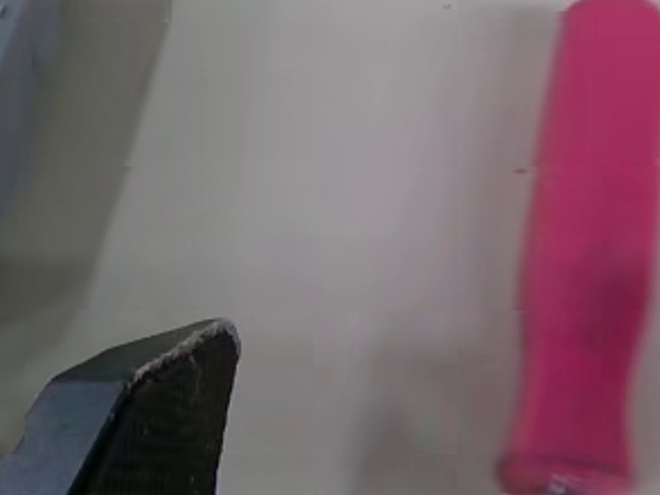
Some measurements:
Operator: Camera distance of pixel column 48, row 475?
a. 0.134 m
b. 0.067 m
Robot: b
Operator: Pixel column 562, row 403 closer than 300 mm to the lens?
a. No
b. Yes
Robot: b
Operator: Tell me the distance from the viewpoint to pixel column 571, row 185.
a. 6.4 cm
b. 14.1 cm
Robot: b
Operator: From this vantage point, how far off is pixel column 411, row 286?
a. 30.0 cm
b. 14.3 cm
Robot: b
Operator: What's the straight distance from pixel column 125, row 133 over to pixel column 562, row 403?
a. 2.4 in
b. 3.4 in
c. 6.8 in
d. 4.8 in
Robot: b
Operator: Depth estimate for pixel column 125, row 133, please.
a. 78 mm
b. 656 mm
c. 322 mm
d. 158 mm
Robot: d
